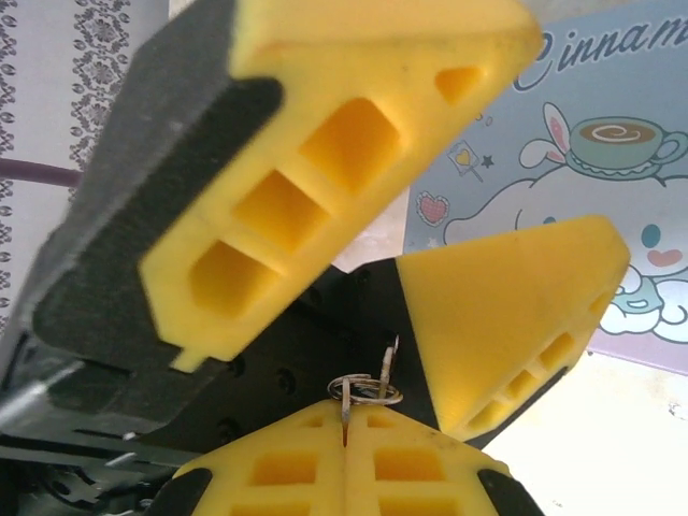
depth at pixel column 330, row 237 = 2.1 inches
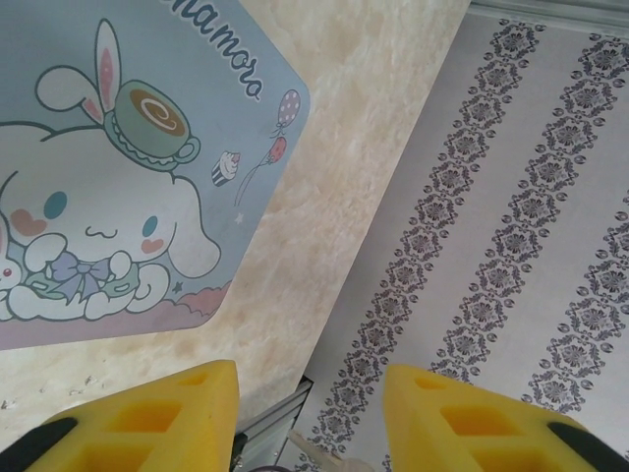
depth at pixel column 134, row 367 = 10.9 inches
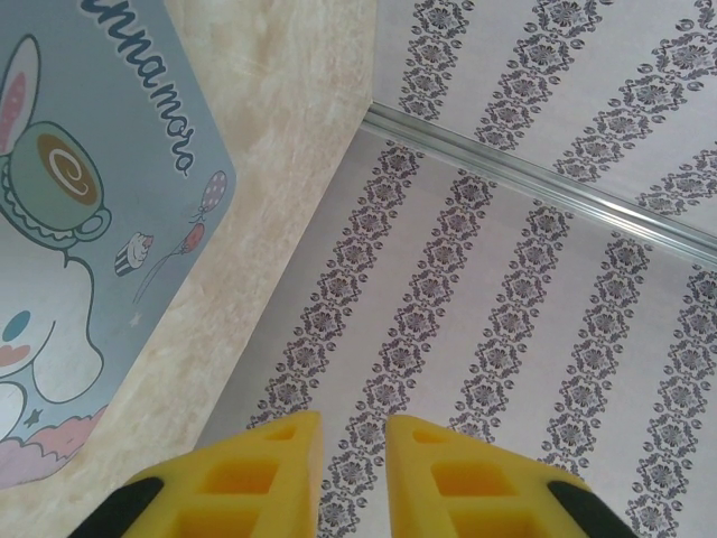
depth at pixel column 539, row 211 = 28.8 inches
